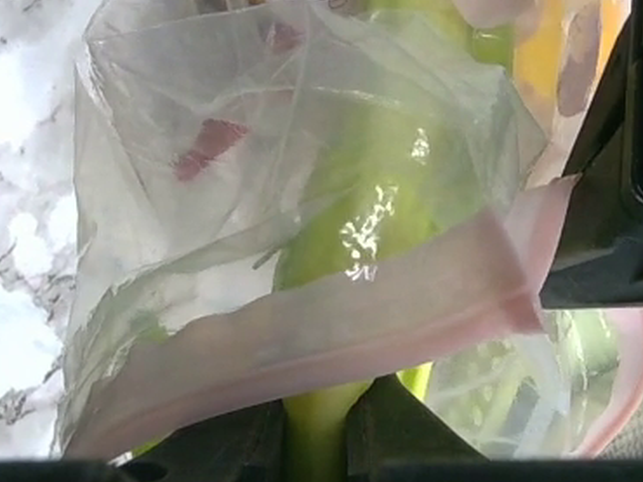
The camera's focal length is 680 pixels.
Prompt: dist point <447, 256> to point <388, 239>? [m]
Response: 0.010 meters

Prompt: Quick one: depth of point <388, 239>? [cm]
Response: 10.7 centimeters

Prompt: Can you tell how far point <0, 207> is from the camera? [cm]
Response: 26.0 centimeters

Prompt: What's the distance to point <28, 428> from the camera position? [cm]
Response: 30.4 centimeters

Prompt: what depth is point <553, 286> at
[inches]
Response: 6.5 inches

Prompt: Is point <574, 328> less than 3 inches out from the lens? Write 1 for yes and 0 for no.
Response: 0

